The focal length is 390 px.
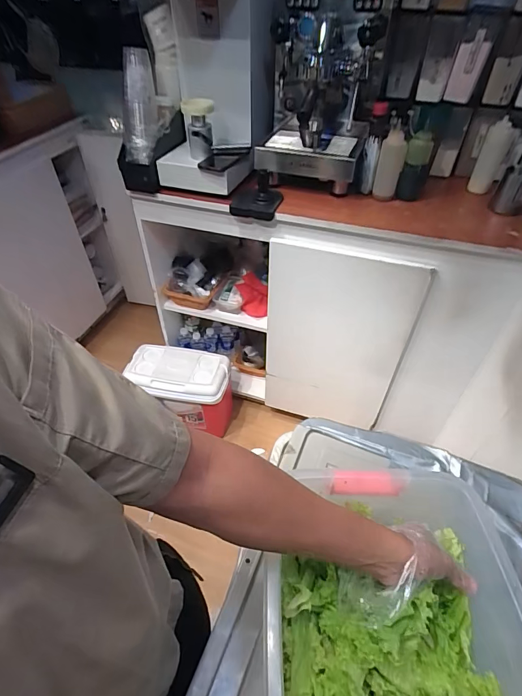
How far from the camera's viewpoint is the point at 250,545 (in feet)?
1.112

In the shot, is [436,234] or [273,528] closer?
[273,528]

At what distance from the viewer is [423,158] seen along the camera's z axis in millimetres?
1061

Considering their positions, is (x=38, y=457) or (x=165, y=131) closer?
(x=38, y=457)

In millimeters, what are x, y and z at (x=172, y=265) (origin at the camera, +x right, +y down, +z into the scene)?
(-328, -292, 1470)

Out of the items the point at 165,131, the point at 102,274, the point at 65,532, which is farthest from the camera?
the point at 102,274

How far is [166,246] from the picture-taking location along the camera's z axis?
1537mm

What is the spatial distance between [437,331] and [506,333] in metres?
0.173

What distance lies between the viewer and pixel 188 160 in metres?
1.118

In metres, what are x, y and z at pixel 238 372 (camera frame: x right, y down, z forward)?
(-0.099, 0.122, 1.718)

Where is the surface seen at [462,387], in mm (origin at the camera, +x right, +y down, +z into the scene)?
(593, 125, 1147)

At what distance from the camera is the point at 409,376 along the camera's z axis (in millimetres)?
1247

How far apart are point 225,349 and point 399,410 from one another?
793mm

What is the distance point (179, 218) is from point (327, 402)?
2.648 ft

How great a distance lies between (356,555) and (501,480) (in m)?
0.424

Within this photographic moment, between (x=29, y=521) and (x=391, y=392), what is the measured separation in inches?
48.99

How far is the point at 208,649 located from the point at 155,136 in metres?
1.212

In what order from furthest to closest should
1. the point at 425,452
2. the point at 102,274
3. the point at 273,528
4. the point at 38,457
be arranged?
the point at 102,274
the point at 425,452
the point at 273,528
the point at 38,457

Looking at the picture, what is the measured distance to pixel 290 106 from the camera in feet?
3.967

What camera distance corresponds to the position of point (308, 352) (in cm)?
138.6

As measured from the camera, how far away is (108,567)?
24.6cm

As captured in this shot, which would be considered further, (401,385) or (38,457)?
(401,385)

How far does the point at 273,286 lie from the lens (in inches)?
51.18
